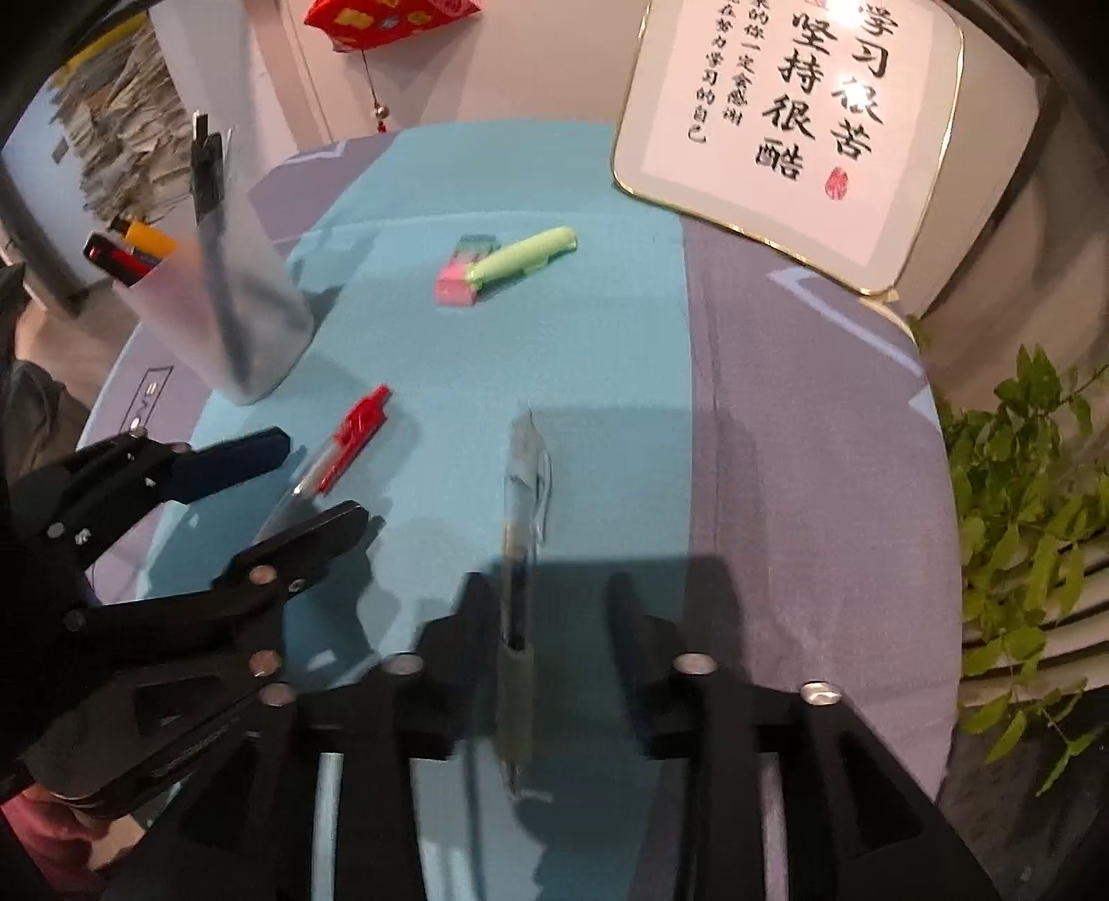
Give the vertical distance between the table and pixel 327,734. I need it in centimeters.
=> Its height is 7.5 centimetres.
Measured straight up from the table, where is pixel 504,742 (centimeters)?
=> It's 0.0 centimetres up.
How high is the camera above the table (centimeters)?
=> The camera is at 14.4 centimetres.
